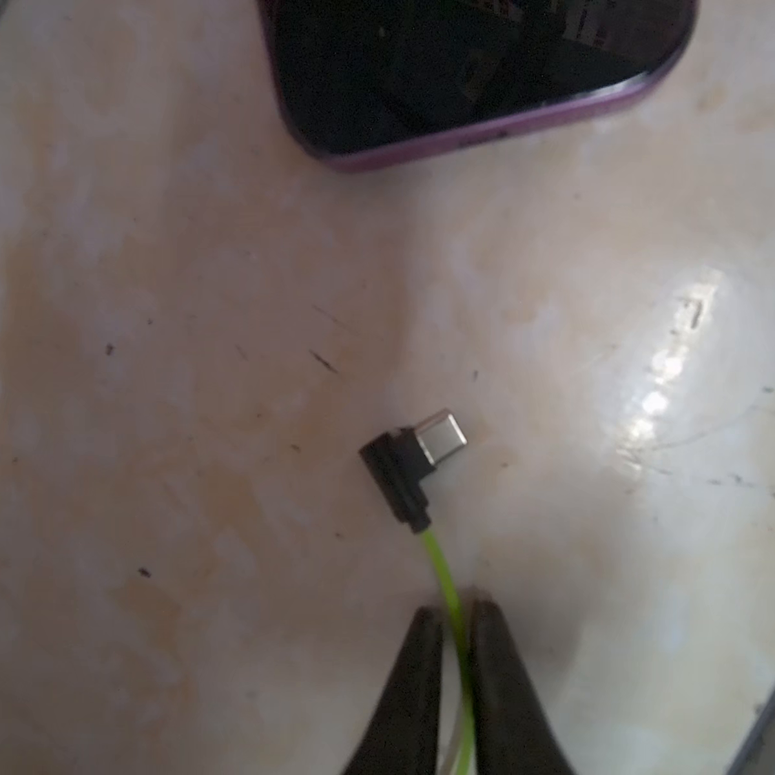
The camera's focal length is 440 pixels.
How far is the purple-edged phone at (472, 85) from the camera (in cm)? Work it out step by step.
Actual span ≈ 6.5 cm
Edge pixels: (277, 85), (653, 85)
Span in the image = 653 − 277 = 376 px
Distance from the camera = focal length × actual span ÷ span in the image = 440 × 6.5 ÷ 376 = 7.6 cm
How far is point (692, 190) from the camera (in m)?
0.076
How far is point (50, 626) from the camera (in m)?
0.115
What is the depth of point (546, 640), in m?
0.095
